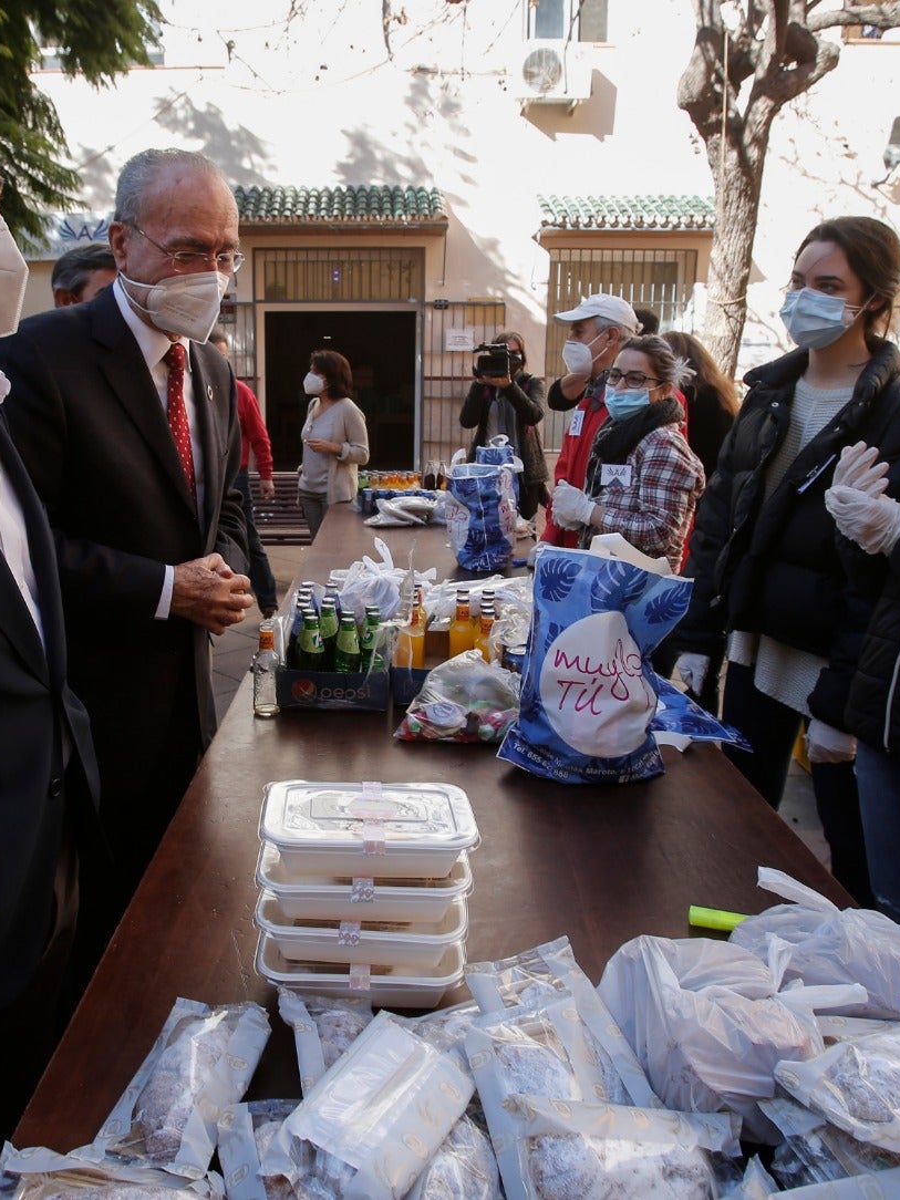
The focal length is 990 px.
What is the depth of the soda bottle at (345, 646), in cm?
228.7
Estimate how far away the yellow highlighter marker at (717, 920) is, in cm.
141.6
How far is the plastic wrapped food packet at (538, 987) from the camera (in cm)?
119.3
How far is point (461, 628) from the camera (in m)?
2.678
